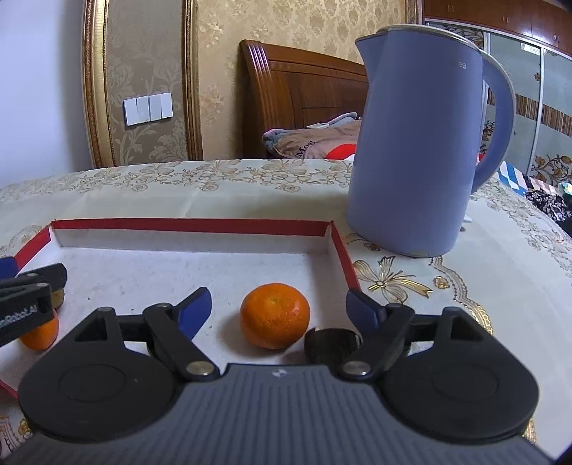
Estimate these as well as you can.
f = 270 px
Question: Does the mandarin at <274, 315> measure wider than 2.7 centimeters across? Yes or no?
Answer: Yes.

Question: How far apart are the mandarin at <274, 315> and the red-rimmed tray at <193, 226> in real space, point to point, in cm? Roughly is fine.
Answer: Approximately 13 centimeters.

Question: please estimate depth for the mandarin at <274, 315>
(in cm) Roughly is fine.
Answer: Approximately 15 centimeters.

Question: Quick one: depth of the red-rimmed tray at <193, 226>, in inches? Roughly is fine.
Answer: Approximately 10 inches.

